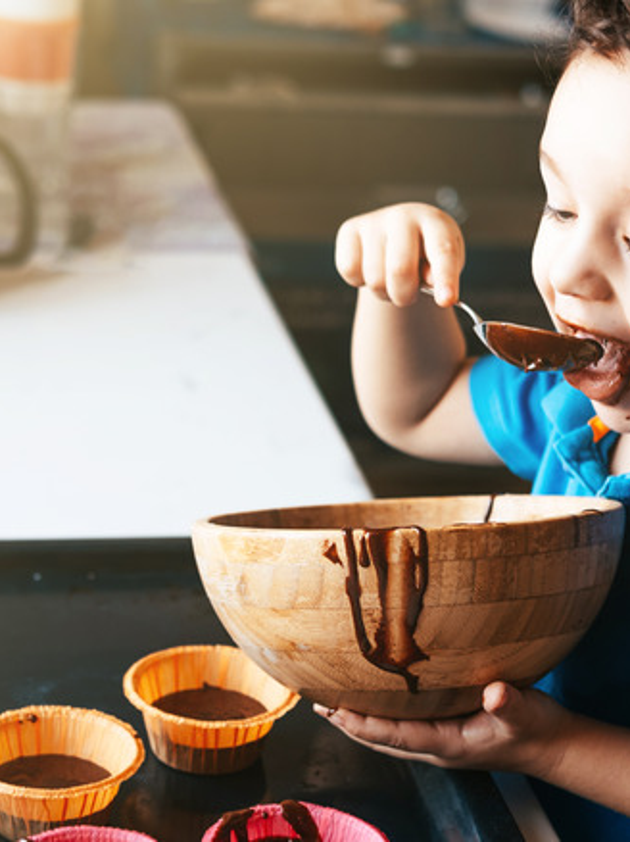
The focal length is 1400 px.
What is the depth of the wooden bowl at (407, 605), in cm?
74.0
